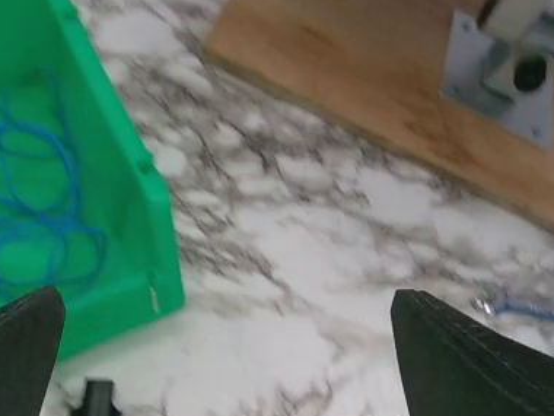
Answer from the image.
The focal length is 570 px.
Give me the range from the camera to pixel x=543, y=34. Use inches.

Maybe 16.2 inches.

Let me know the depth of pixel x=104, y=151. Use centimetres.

Pixel x=104, y=151 sits about 27.8 centimetres away.

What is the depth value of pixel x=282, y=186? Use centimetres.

It's roughly 37.1 centimetres from the lens.

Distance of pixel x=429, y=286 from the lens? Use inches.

Pixel x=429, y=286 sits about 14.7 inches away.

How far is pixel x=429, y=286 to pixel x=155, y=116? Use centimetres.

20.8 centimetres or so.

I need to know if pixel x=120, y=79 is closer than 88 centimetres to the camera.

Yes

